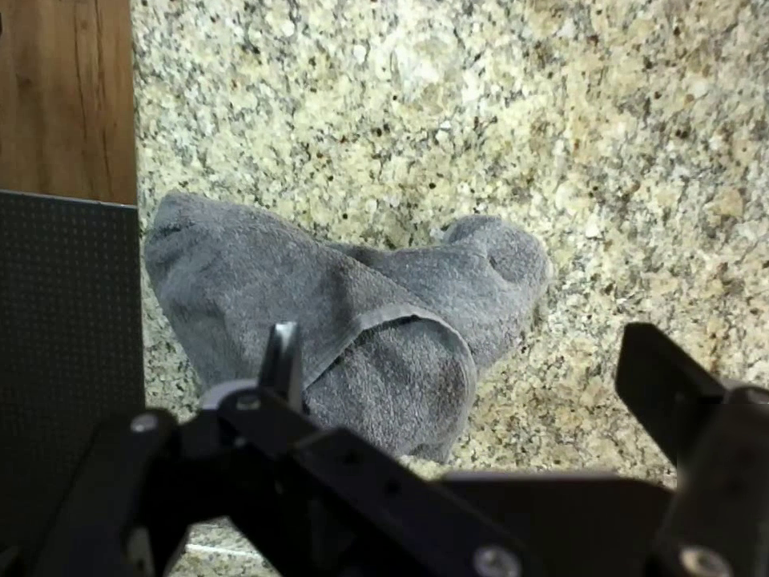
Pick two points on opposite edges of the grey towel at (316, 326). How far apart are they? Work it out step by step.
Physical size ~ 26.9 cm
Edge pixels: (166, 316), (515, 341)
Size in the image = sqrt((515 - 166)**2 + (341 - 316)**2) = 350 px
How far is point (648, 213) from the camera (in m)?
0.463
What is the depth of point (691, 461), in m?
0.092
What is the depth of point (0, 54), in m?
1.313
